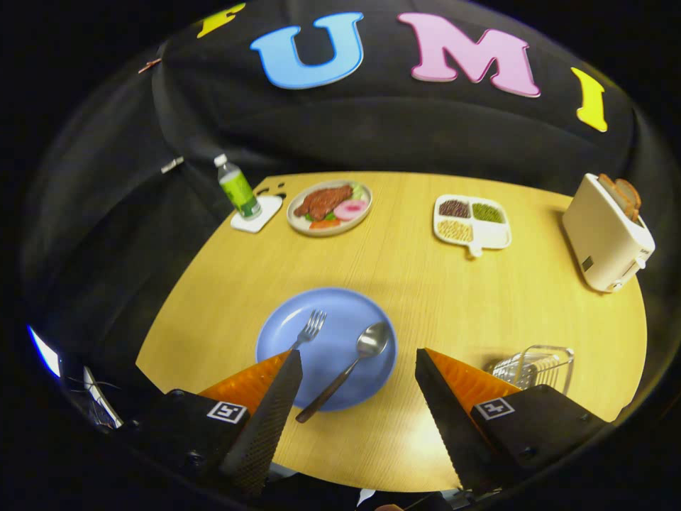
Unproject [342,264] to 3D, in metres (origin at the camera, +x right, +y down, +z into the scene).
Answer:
(0.003, 0.018, 0.420)

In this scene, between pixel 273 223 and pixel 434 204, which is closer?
pixel 434 204

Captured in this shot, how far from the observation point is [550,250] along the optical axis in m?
0.327

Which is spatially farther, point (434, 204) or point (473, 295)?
point (434, 204)

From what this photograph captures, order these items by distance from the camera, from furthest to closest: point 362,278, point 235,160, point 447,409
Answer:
point 235,160 > point 362,278 > point 447,409

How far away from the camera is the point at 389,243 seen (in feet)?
1.426

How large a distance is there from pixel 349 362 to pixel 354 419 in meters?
0.094

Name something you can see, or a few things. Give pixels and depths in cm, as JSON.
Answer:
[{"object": "silver spoon", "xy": [355, 362], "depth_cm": 27.5}, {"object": "silver fork", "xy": [308, 330], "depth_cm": 32.9}]

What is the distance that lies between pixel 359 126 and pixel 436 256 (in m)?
0.476

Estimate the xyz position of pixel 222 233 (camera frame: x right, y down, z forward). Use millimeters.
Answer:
(-333, -72, 594)

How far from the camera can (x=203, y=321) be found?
15.43 inches

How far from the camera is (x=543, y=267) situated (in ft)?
1.006

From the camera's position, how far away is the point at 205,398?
68 millimetres

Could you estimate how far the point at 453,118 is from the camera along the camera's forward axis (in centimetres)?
45.7

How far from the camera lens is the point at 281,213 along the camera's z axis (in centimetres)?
59.5

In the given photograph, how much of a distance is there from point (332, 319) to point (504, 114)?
2.279ft

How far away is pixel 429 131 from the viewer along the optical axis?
51.6 cm

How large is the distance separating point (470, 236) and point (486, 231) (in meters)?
0.040
